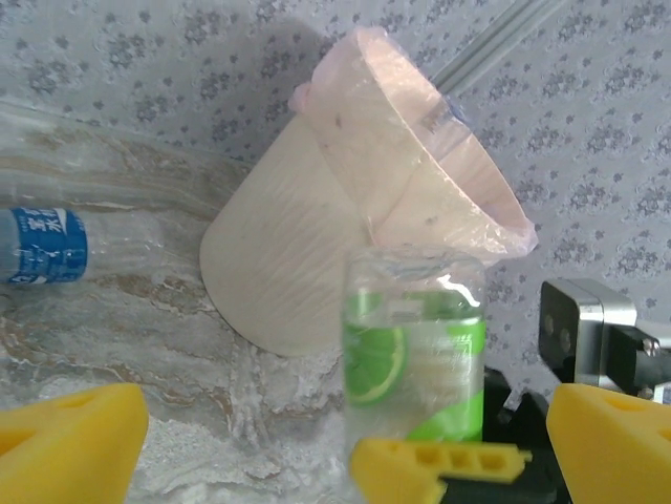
Distance from the fingertips to the bottle at (414, 352): seven centimetres.
To be in line with the blue label at (47, 245), the fingertips should slide twenty-three centimetres to the left.
The distance between the lens and the blue label at (47, 245) is thirty-one centimetres.
